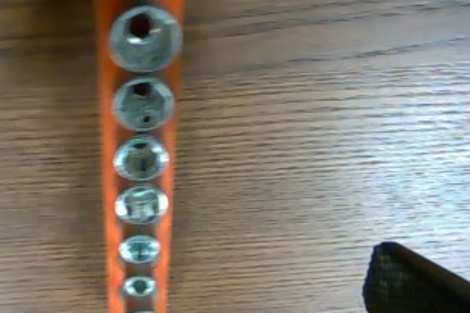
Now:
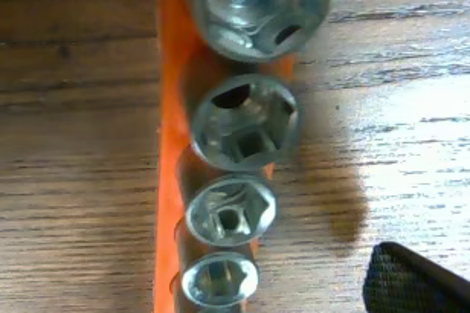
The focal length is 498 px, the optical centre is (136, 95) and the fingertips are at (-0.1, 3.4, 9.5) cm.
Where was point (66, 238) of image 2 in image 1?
[43, 156]
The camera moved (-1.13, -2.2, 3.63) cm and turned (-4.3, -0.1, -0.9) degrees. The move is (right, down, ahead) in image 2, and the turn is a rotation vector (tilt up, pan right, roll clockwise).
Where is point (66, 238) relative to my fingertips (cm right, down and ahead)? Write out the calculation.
Same point in image 1: (43, 156)
Lens distortion: small
With the camera's turn undone = (43, 156) rotated by (4.3, 0.1, 0.9) degrees = (44, 117)
Disparity in y = 117 - 238 = -121 px
Pixels from centre = 117 - 95 = 22 px
Depth = (focal length * move down - pixels from centre * move ahead) / disparity = (498 * (-2.2) - 22 * 3.63) / (-121) = (-1095.6 - 79.86) / (-121) = -1175.46 / (-121) = 9.7 cm
Right of the camera = (x - centre x) * depth / focal length = (66 - 136) * 9.7 / 498 = -1.4 cm
Down from the camera = (y - centre y) * depth / focal length = (238 - 95) * 9.7 / 498 = 2.8 cm
Offset = (right, down, depth) - fingertips = (-1.4, 2.8, 9.7) - (-0.1, 3.4, 9.5) = (-1.3, -0.6, 0.2) cm
Between the fingers? yes
